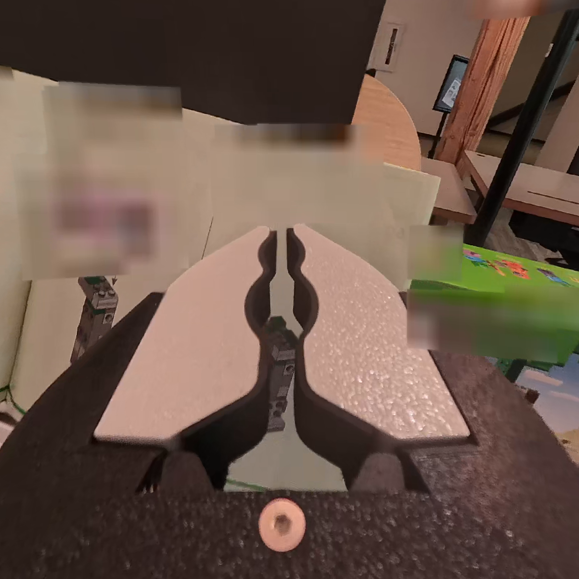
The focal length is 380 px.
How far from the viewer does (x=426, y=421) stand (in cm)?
6.9

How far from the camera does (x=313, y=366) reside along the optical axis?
0.256ft

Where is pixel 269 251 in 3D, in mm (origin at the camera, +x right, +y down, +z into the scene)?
(-6, -12, 117)

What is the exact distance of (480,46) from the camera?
1921mm

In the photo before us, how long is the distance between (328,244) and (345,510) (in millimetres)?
74

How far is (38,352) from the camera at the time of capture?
0.198 metres

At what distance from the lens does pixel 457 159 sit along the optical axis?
7.187 ft

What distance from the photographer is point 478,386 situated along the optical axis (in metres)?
0.075

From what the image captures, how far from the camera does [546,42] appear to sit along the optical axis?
15.290ft

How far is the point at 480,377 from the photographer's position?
0.251 feet

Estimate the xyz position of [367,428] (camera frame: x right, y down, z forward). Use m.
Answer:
(0.013, 0.023, 0.068)

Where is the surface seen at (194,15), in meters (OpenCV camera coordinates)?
(-0.047, -0.136, 0.177)

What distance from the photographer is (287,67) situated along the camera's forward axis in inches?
6.89
